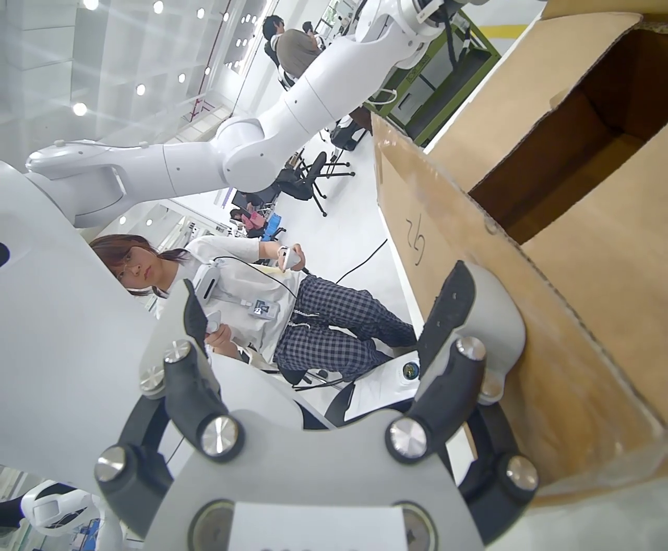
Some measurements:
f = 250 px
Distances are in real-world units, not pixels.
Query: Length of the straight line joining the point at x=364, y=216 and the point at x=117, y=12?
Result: 467.1cm
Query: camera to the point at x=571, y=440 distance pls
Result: 6.1cm
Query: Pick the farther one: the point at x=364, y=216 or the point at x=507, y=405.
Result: the point at x=364, y=216
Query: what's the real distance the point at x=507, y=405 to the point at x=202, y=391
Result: 10.3cm
